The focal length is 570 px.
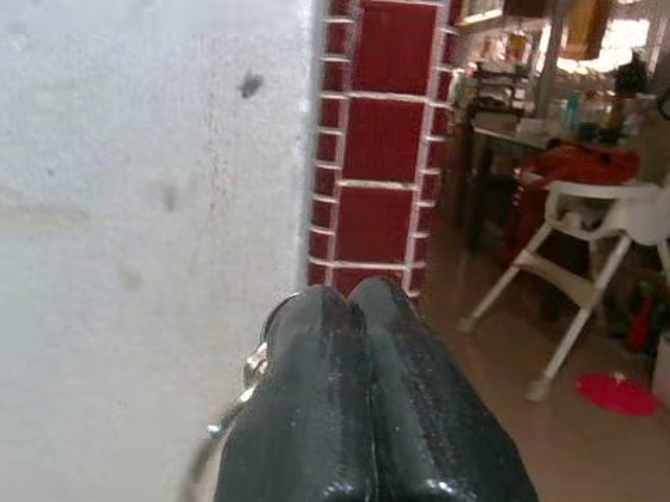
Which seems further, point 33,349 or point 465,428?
point 33,349

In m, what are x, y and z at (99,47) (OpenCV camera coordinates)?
(-0.150, -0.129, 0.352)

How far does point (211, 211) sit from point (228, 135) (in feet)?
0.174

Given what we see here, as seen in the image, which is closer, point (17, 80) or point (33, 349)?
point (17, 80)

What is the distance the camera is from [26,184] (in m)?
0.370

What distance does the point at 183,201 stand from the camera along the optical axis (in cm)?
38.4

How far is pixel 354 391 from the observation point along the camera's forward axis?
0.065 metres

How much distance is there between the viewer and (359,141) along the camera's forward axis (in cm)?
35.1

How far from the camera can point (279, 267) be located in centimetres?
40.3

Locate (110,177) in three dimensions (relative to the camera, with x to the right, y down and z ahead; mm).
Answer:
(-153, -50, 375)

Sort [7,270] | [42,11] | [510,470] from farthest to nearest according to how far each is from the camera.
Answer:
[7,270], [42,11], [510,470]

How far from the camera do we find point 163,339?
41.1cm

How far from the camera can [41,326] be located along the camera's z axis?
0.400 m

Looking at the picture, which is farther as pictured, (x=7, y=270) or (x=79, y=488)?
(x=79, y=488)

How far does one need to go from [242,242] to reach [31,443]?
0.240 metres

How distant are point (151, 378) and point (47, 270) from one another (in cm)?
11.1

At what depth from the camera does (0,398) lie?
41.4 centimetres

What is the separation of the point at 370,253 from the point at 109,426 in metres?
0.250

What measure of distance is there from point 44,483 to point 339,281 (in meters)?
0.302

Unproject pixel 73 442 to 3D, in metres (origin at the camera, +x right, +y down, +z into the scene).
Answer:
(-0.209, 0.153, 0.429)

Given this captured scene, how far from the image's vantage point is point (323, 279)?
37.4 centimetres

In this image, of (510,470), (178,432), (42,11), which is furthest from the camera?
(178,432)

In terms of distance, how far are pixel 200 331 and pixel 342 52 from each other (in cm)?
21.8
